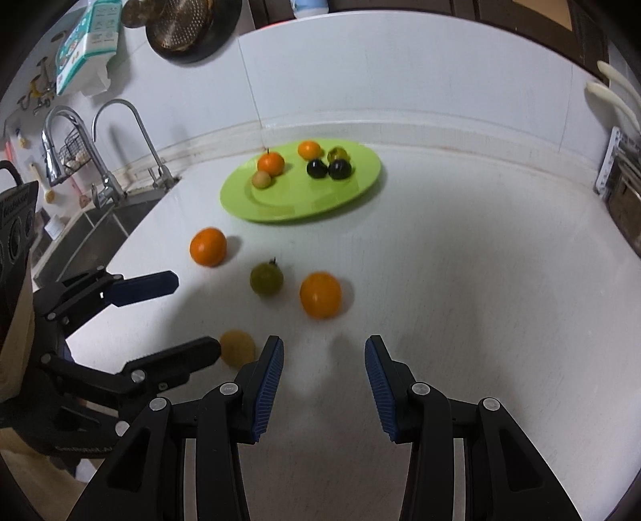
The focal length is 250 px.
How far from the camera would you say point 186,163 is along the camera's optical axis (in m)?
0.482

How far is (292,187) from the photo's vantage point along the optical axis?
1.001ft

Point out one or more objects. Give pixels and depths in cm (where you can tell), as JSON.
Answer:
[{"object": "pan", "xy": [188, 28]}, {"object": "orange", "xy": [320, 294], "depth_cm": 16.9}]

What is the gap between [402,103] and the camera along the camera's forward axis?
0.317 metres

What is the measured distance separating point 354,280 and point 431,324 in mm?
72

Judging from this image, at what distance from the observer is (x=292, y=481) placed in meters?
0.113

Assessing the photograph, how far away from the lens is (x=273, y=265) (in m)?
0.197

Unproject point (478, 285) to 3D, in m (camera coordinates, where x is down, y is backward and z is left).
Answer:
(0.009, -0.180, -0.131)

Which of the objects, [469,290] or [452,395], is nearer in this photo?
[452,395]

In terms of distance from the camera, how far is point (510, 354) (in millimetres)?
138

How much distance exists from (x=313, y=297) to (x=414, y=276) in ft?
0.288

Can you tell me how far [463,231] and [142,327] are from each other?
1.145 ft

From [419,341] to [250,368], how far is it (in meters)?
0.120

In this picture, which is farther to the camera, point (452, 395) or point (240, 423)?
point (452, 395)

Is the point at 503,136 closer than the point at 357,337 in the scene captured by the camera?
No

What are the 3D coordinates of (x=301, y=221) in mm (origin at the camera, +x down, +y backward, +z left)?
(-58, -262, 24)

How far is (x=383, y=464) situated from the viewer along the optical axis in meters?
0.114

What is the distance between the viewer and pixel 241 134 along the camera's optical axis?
16.14 inches
